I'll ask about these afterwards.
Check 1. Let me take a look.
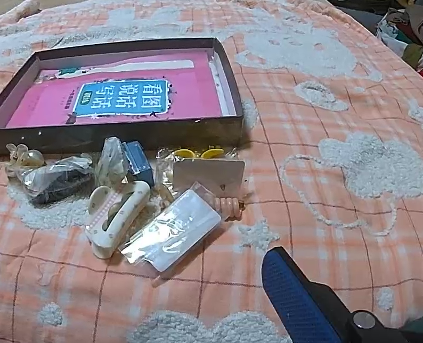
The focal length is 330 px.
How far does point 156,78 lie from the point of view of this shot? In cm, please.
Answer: approximately 45.6 centimetres
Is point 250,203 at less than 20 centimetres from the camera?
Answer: no
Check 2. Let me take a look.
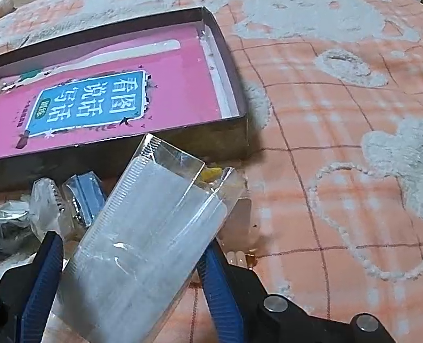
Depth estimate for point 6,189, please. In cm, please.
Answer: approximately 23.0 centimetres
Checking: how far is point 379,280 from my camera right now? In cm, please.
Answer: approximately 16.8 centimetres
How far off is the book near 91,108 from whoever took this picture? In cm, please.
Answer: approximately 29.4 centimetres
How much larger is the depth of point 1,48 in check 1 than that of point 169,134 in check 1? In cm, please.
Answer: approximately 24.9 centimetres
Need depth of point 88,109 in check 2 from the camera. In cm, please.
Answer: approximately 29.2 centimetres
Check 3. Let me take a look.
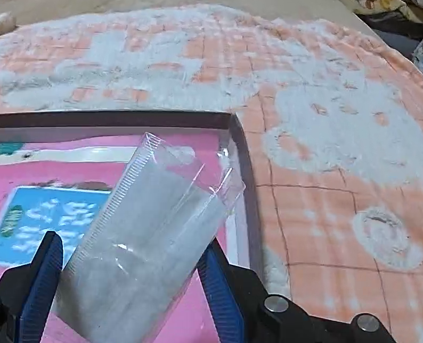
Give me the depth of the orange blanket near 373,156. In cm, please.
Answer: approximately 32.9 centimetres
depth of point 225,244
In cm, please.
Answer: approximately 24.4 centimetres
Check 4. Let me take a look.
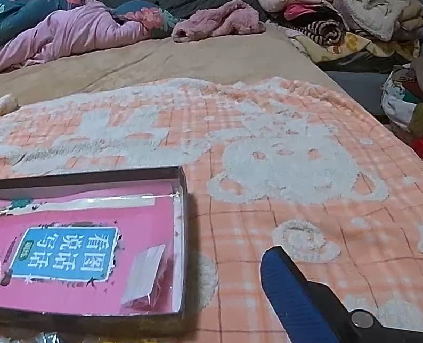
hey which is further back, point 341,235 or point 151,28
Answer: point 151,28
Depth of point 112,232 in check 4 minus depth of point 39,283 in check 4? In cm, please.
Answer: approximately 7.3 centimetres
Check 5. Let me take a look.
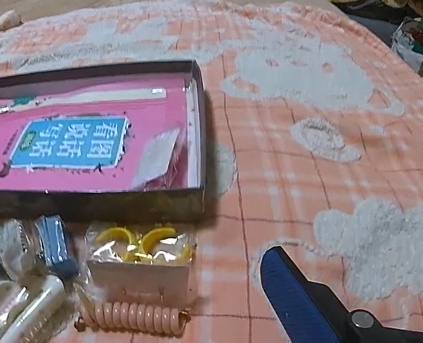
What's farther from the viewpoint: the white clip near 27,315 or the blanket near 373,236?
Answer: the blanket
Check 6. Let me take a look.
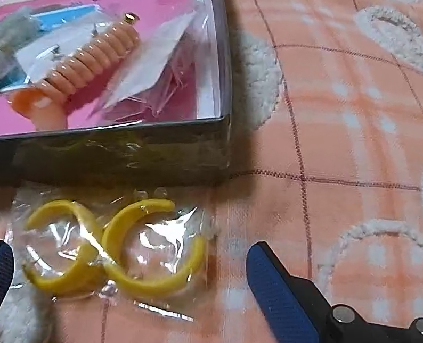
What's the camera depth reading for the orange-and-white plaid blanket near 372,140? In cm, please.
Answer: approximately 13.7 centimetres
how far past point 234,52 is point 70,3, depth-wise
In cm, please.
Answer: approximately 4.2 centimetres
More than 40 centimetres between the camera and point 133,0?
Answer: no
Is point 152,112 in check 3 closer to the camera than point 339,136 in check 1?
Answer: yes
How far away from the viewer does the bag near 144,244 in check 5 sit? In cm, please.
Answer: approximately 22.8 centimetres
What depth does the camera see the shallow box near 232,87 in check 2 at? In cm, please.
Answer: approximately 26.1 centimetres
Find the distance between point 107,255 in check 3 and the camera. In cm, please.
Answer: approximately 11.7 centimetres
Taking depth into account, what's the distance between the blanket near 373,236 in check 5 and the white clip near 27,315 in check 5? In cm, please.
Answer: approximately 26.3 centimetres
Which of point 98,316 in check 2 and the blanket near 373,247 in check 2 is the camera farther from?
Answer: the blanket near 373,247 in check 2
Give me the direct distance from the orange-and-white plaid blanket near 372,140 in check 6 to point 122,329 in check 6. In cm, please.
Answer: approximately 13.0 centimetres
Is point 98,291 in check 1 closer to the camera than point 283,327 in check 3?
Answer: no
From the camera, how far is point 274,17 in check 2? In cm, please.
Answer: approximately 40.6 centimetres
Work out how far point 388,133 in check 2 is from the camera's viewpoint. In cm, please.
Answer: approximately 23.8 centimetres
